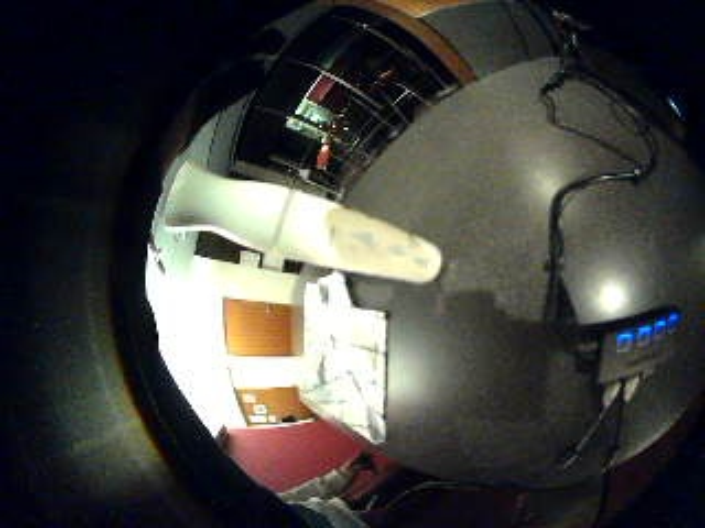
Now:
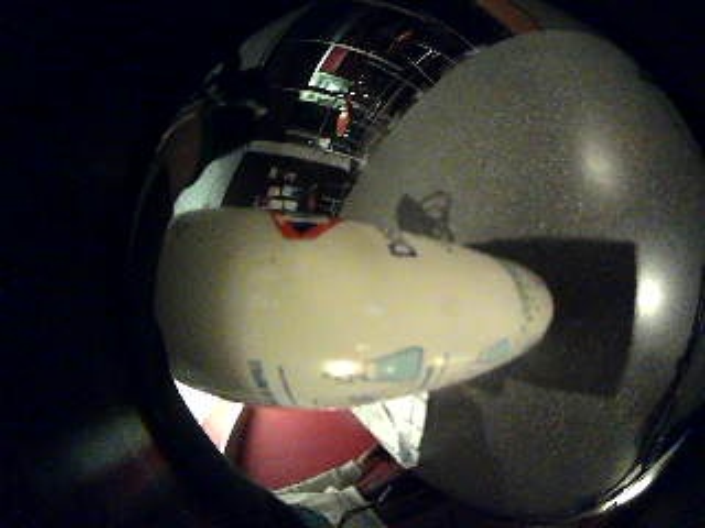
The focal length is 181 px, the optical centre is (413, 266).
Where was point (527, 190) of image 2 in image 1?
[432, 204]
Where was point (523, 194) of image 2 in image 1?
[430, 207]
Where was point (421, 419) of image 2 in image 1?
[382, 374]
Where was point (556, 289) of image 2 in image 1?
[445, 248]
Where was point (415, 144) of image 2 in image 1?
[380, 183]
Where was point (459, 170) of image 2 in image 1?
[402, 199]
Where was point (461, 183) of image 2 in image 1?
[402, 206]
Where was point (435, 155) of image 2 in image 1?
[390, 190]
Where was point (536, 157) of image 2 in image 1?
[438, 186]
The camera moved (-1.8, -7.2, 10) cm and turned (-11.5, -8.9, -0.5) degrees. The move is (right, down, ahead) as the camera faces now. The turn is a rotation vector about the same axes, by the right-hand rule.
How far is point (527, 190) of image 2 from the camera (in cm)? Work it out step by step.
Same point in image 1: (432, 204)
Lens distortion: too large to triangulate
Estimated depth ≈ 10.0 cm
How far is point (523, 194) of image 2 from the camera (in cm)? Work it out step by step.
Same point in image 1: (430, 207)
Lens distortion: too large to triangulate
Estimated depth ≈ 10.3 cm
